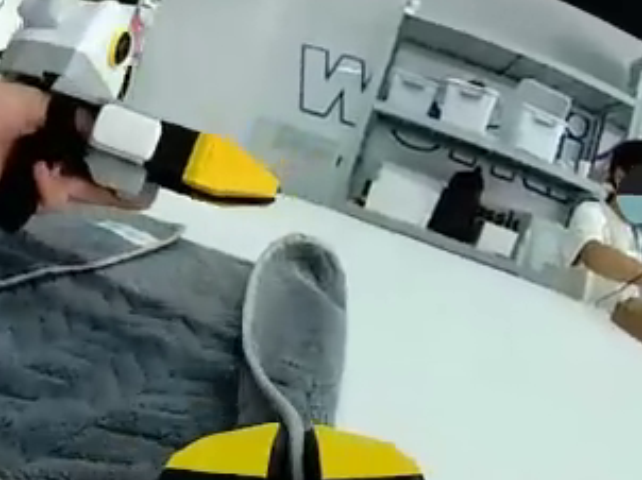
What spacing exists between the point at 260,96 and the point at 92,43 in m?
2.859

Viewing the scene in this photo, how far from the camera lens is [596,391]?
14.81 inches

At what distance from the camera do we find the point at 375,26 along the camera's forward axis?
9.117 feet

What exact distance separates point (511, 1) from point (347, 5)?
1.177 meters

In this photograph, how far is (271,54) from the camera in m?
2.875

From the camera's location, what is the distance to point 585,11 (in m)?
2.571

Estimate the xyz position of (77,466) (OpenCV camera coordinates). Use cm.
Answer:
(-7.7, 7.5, 11.6)

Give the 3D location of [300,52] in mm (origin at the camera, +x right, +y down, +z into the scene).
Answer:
(-122, -1274, 2854)

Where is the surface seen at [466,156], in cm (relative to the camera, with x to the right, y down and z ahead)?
(96.0, -54.1, 280.1)

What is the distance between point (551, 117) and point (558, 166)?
0.259m

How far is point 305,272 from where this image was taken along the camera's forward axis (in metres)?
0.335

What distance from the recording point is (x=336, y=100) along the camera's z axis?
9.453ft

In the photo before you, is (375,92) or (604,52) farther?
(604,52)

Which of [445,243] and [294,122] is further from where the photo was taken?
[294,122]

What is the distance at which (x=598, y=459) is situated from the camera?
0.233 metres

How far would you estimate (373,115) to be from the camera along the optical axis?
2460 mm

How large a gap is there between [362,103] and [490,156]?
2.974 feet

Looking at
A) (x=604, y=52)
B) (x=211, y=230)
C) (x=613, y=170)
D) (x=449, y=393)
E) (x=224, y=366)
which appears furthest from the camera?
(x=604, y=52)

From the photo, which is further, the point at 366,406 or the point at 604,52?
the point at 604,52

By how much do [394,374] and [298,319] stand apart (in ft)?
0.259

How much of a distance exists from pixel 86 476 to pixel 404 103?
8.131 ft

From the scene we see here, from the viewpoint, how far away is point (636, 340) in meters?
0.795

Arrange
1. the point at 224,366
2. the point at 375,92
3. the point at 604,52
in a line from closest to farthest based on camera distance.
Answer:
1. the point at 224,366
2. the point at 375,92
3. the point at 604,52
